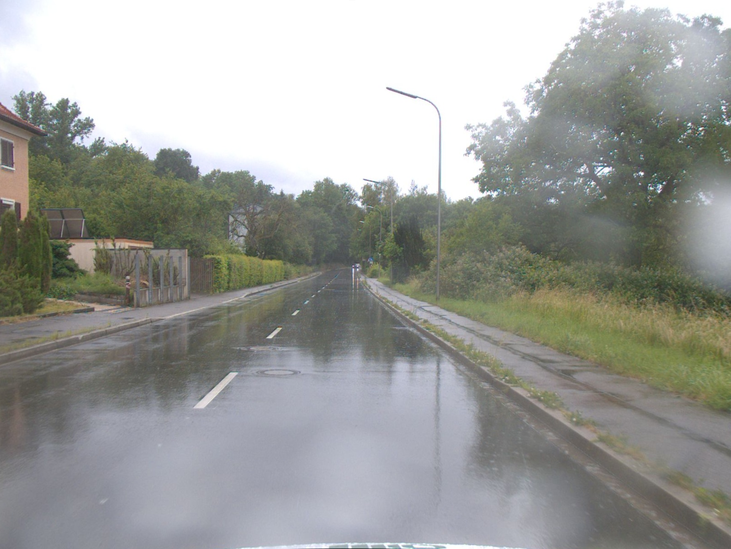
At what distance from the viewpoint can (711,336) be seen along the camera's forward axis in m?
12.4

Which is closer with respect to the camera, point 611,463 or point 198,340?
point 611,463

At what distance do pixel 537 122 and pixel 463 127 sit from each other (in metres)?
4.37

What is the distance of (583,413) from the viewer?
288 inches

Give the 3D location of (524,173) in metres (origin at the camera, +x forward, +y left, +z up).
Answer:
(35.90, -7.69, 4.68)

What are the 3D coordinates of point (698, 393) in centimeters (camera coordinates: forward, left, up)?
(847, -378, -128)

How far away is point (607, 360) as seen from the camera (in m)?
11.4

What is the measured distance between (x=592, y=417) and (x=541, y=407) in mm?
935

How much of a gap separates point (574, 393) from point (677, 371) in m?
1.60

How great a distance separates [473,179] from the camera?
39.8 m

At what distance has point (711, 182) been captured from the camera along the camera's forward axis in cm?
3322

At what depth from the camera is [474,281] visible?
30.8m

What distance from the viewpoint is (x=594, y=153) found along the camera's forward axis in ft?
125

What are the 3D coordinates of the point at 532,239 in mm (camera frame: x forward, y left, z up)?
(38448, -8682, 1725)

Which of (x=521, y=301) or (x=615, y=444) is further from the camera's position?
(x=521, y=301)

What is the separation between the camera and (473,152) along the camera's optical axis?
40473 mm

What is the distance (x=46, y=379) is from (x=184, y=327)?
13.3 meters

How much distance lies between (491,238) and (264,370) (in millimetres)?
21784

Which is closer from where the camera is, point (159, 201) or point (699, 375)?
point (699, 375)

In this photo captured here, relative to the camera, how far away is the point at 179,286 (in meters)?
35.1

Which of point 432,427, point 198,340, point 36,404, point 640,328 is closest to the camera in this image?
point 432,427

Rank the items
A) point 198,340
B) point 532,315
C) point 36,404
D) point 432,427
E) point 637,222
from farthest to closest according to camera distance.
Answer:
1. point 198,340
2. point 637,222
3. point 36,404
4. point 532,315
5. point 432,427

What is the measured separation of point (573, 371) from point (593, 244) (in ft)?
94.7
